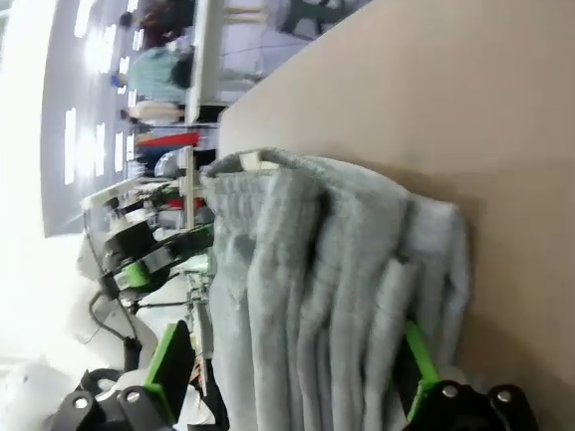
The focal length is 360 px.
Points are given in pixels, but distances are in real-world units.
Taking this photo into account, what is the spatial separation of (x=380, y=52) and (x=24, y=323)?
517.2 centimetres

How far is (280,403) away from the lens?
126 millimetres

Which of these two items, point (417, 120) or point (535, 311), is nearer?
point (535, 311)

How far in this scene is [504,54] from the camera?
0.10m

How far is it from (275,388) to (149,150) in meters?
4.09

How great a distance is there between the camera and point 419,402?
8.7 centimetres

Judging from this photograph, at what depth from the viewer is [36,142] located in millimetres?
3470

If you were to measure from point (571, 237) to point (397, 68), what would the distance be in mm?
113

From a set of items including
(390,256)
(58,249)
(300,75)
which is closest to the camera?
(390,256)

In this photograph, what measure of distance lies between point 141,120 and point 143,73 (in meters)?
1.55

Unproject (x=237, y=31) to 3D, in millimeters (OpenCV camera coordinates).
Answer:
(-609, -2244, 3970)

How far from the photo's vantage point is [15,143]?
3.36 metres

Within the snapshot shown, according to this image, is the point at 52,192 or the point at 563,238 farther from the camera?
the point at 52,192

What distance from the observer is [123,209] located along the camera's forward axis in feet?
1.40

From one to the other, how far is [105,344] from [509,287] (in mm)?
512

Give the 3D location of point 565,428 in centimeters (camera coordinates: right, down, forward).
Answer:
(8.5, 6.4, 7.1)

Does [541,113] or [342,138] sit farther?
[342,138]

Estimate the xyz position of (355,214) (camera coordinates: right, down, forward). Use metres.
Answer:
(0.021, 0.000, 0.111)

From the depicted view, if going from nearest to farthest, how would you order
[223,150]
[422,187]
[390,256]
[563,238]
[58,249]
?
[563,238]
[390,256]
[422,187]
[223,150]
[58,249]

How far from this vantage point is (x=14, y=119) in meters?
3.30

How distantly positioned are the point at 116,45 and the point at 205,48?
218.34 inches

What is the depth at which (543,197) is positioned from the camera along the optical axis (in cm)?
8.9

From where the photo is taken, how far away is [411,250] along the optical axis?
0.12 metres
